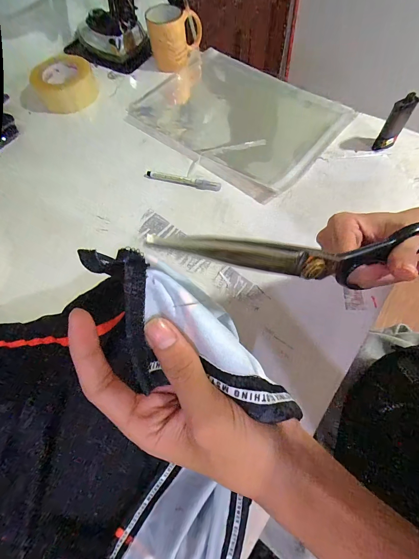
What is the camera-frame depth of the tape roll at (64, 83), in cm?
63.2
